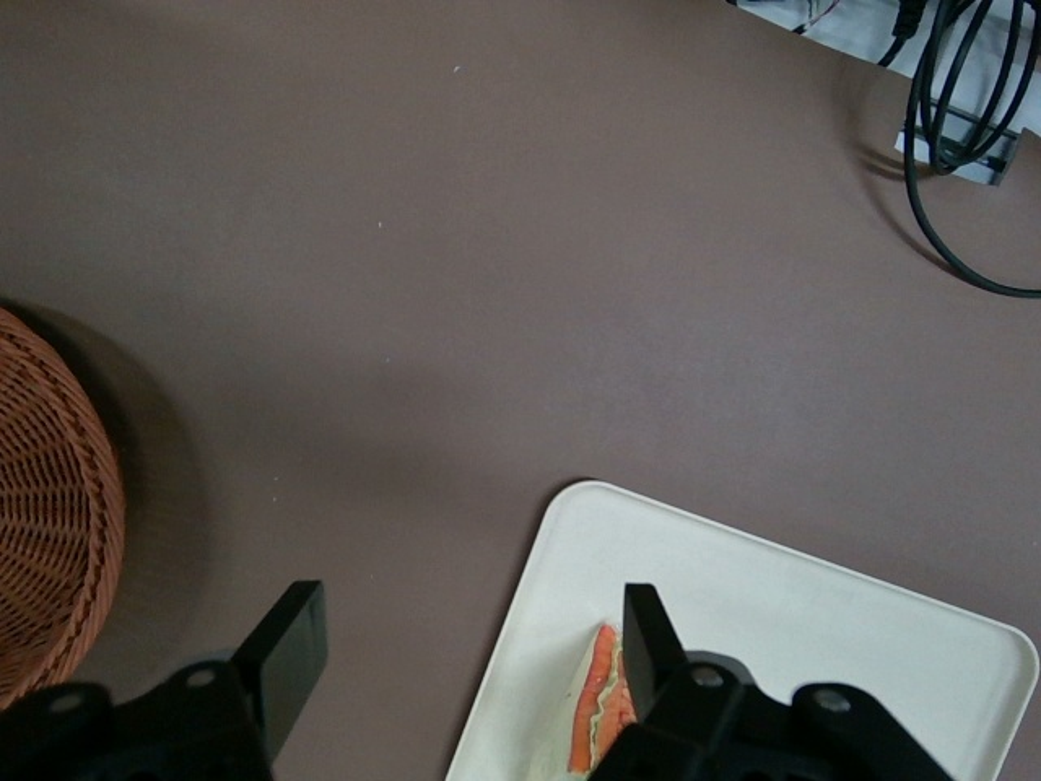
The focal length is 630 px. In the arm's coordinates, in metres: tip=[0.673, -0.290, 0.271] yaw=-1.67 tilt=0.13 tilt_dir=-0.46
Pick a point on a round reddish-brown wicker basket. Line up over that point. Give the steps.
Round reddish-brown wicker basket: at (62, 503)
Spot straight below the gripper: (486, 459)
Gap right in the picture ≈ -0.270 m
Gap up in the picture ≈ -0.021 m
Picture right, in the arm's axes = (cos(yaw), sin(yaw)) = (cos(-1.67), sin(-1.67)) = (-0.099, -0.995)
Picture up, in the arm's axes = (-sin(yaw), cos(yaw)) = (0.995, -0.099)
Move = gap right × picture right + gap up × picture up = -0.270 × (-0.099, -0.995) + (-0.021) × (0.995, -0.099) = (0.006, 0.271) m
Goal = tip + move = (0.673, -0.290) + (0.006, 0.271) = (0.679, -0.019) m
Distance to move = √(0.006² + 0.271²) = 0.271 m
Lined up already (within 0.02 m)? 0.271 ≥ 0.02, so no
